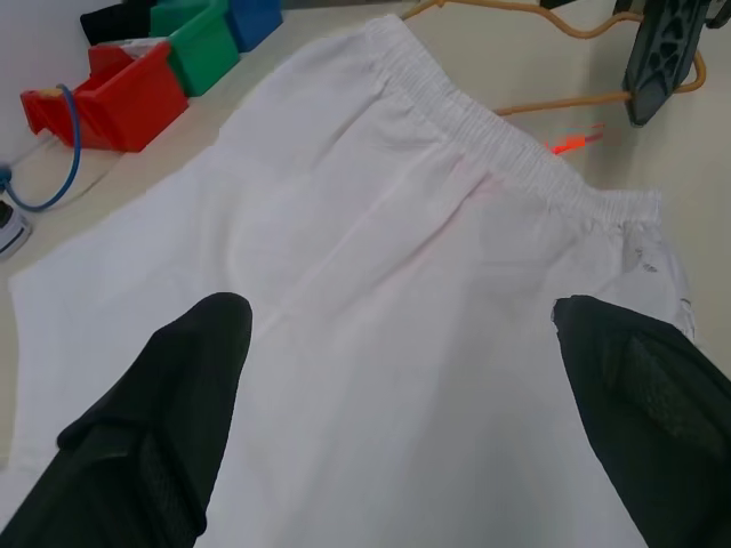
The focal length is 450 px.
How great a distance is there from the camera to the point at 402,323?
0.816ft

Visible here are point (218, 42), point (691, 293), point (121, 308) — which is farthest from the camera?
point (218, 42)

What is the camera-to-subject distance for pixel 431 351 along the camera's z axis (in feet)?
0.773

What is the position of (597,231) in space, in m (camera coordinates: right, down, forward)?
(0.132, -0.025, 0.254)

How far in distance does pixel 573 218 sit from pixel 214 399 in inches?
9.55

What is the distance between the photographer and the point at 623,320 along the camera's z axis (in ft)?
0.252

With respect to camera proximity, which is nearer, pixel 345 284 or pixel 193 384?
pixel 193 384

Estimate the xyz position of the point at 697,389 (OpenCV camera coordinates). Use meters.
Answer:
(0.046, 0.016, 0.061)

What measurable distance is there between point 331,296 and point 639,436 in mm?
207

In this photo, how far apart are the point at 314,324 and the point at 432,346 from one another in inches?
2.70

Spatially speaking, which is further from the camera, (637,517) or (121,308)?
(121,308)

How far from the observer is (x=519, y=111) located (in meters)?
0.342

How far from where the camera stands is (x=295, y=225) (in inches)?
11.81

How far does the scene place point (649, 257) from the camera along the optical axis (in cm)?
23.7

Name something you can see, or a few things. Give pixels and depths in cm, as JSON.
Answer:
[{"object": "red bin", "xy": [115, 96], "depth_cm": 46.2}]

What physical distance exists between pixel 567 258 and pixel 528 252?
0.021 m

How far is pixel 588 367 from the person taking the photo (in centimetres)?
8.3

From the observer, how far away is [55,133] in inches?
20.80
